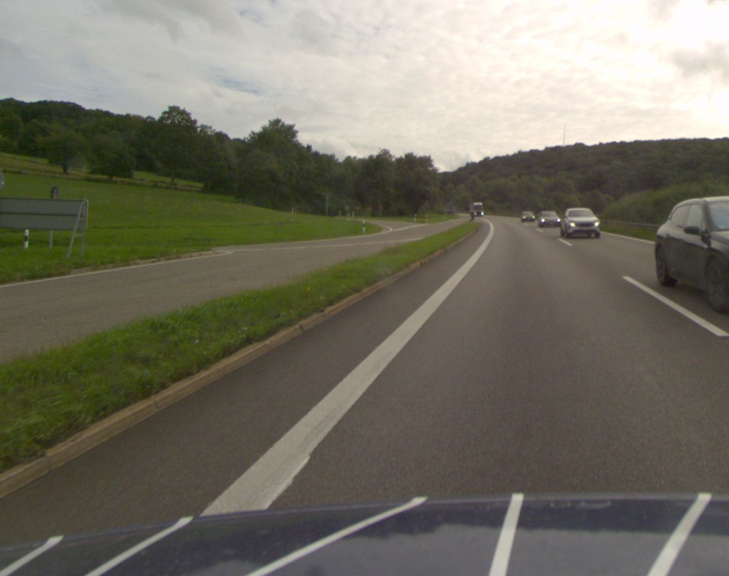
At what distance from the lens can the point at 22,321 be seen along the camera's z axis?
433 inches

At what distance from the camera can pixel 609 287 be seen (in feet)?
35.4

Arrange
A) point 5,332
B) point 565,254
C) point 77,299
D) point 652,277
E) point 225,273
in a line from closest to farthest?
point 5,332 < point 652,277 < point 77,299 < point 225,273 < point 565,254

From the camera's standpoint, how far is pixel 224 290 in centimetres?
1372

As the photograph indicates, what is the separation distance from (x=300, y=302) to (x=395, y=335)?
1.87 m

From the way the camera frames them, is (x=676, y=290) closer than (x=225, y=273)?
Yes

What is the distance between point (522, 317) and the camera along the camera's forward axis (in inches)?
337

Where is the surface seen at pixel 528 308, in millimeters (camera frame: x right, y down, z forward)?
(2792, 395, 9122)

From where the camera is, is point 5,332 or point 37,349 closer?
point 37,349

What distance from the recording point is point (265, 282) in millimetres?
14797

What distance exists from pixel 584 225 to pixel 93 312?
25.5 metres

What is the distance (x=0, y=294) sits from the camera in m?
14.6

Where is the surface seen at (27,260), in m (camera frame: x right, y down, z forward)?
(-8.89, -0.93, 18.70)

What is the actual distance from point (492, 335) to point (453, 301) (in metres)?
3.06

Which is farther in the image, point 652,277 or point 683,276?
point 652,277

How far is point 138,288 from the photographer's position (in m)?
14.8

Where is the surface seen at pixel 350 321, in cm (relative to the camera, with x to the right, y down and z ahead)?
(-10, 51, 932)

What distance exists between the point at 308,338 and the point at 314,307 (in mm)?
1155

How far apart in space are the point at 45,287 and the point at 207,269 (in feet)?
13.3

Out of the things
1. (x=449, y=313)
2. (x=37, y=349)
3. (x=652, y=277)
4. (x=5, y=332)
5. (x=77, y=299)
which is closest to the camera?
(x=37, y=349)

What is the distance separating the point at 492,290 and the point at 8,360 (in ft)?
24.8

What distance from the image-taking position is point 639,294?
31.7 feet

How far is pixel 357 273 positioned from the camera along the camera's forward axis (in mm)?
13192
